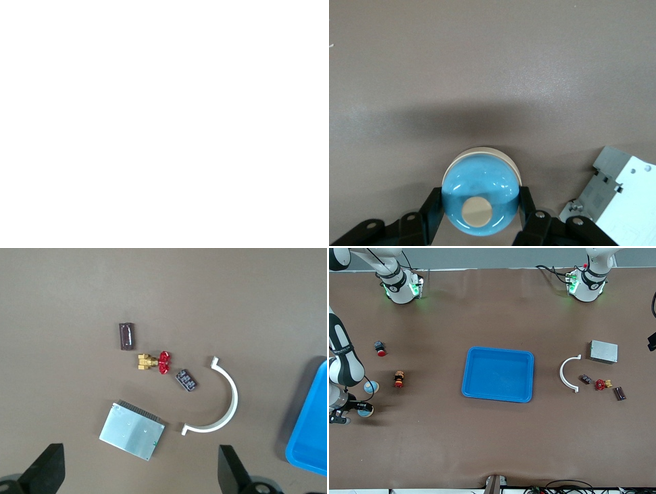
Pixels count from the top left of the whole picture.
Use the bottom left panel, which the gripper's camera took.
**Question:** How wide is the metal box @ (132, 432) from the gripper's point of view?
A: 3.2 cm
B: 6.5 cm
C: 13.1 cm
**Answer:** C

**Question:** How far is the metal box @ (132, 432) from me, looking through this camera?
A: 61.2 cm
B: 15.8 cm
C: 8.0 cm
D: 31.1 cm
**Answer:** A

